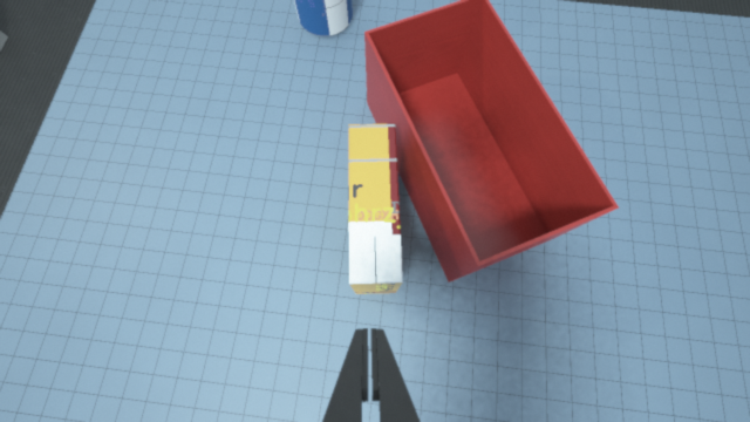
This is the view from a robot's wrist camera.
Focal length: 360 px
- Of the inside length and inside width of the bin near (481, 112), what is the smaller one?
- 9 centimetres
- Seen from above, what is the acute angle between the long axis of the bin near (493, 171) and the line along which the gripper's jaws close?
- 69°
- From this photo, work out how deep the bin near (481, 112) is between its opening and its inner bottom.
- 8 centimetres
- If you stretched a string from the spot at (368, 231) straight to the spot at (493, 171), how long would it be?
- 15 centimetres
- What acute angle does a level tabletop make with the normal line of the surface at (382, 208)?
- 90°
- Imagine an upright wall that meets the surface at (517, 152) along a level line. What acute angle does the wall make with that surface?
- 0°
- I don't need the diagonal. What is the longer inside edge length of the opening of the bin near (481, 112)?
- 17 centimetres
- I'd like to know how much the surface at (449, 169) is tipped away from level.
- 0°
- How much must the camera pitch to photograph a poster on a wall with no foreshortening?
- 73°
